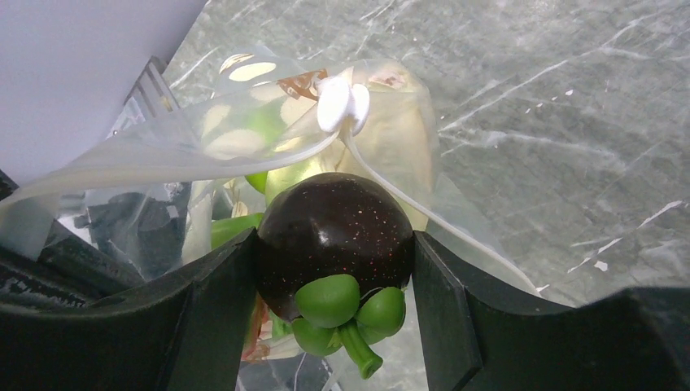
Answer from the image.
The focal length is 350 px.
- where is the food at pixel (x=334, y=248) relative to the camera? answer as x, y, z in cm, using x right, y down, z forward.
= (-0.6, 1.8, 11.3)
